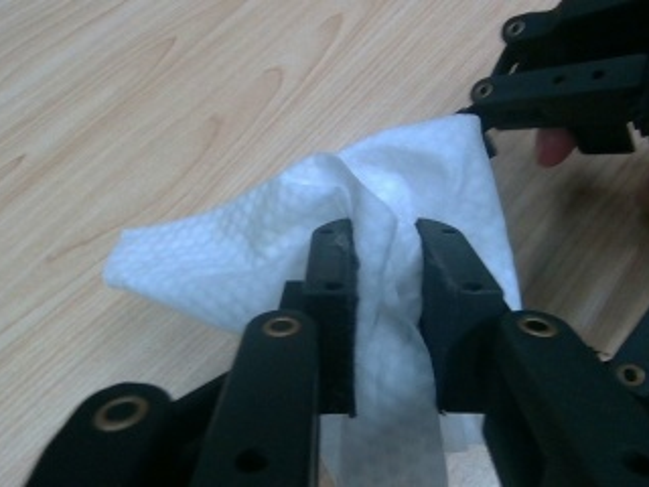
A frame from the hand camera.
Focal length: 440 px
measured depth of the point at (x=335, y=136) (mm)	206
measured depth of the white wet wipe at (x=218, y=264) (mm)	112
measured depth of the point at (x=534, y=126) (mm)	141
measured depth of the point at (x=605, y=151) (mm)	141
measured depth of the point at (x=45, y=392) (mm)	166
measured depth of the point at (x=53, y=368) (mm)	169
